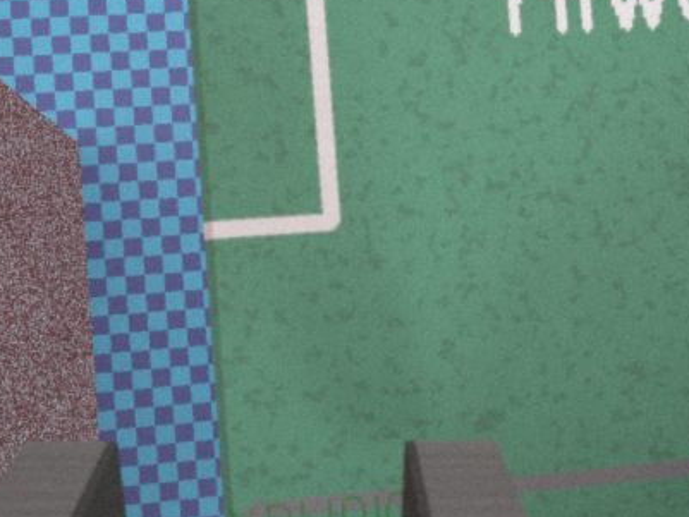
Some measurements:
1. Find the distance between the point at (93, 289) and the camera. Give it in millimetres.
The point at (93, 289) sits about 982 millimetres away.
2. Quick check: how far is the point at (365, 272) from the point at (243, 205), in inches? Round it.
About 1 inch apart.
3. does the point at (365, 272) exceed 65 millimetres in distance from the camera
yes
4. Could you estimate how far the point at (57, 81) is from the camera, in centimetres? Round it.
The camera is 99 centimetres from the point at (57, 81).
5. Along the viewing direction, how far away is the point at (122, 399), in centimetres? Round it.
That's 98 centimetres.
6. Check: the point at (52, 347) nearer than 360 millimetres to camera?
no
